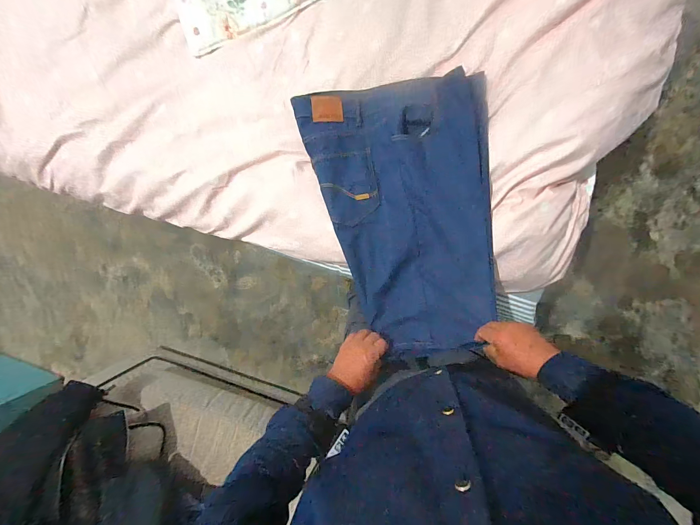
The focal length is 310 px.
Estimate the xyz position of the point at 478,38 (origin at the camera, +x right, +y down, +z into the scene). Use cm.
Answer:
(27.3, -47.8, 65.6)

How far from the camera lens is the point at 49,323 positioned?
1.688 m

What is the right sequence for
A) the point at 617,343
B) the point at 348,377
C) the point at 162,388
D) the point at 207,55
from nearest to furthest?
1. the point at 348,377
2. the point at 207,55
3. the point at 162,388
4. the point at 617,343

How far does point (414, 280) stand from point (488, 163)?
0.945 feet

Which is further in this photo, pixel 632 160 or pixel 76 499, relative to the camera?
pixel 632 160

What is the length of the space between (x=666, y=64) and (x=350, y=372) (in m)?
0.847

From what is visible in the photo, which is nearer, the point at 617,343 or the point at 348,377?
the point at 348,377

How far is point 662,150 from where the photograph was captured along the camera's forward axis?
49.32 inches

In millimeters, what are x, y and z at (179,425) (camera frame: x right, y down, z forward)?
(-589, 563, 1064)

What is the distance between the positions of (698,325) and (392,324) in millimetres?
1459

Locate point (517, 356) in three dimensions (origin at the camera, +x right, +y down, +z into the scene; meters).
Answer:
(0.270, 0.151, 0.497)

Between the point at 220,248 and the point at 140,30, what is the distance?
0.865m

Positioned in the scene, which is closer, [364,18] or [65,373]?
[364,18]

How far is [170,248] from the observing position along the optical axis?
1.422 metres

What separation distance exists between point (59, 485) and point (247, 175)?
0.994m

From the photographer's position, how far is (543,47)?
605 mm

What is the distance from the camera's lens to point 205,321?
1455mm

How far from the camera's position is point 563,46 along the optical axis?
59.6cm

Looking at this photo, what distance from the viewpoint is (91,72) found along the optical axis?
2.507ft

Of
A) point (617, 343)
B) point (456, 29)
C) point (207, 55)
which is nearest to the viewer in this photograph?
point (456, 29)

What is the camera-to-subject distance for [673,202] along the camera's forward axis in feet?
3.944

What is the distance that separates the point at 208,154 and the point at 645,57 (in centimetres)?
90.8

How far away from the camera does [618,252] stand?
1248 mm
